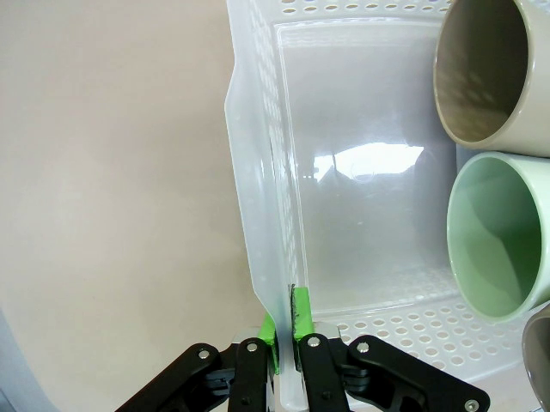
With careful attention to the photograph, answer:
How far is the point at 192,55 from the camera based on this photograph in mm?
183

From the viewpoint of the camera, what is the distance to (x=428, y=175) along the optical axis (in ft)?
0.601

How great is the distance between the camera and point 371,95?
17.6 cm

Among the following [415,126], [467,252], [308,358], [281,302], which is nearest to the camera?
[308,358]

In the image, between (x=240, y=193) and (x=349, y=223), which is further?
(x=349, y=223)

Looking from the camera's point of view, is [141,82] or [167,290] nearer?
[141,82]

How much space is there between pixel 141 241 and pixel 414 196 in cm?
19.7

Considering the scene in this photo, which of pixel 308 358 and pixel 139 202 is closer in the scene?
pixel 308 358

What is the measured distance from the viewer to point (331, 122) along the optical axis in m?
0.183

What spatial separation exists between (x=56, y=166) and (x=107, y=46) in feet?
0.356

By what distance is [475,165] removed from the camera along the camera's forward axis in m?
0.131

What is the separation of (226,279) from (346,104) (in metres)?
0.144

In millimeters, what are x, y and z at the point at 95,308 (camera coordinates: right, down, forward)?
(-165, 91, 246)

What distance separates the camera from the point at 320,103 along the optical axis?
0.181 m

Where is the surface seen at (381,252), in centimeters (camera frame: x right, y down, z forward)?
(7.2, 2.8, 19.9)

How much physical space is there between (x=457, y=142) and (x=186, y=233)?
0.179 meters

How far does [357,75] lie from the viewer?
174mm

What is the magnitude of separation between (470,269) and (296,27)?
0.579 ft

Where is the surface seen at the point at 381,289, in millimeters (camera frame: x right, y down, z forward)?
(75, 55, 205)

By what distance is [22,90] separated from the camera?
20.4cm

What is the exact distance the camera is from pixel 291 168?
0.191 metres

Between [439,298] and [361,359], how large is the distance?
0.460ft

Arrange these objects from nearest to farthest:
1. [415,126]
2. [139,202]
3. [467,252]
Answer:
[467,252] < [415,126] < [139,202]
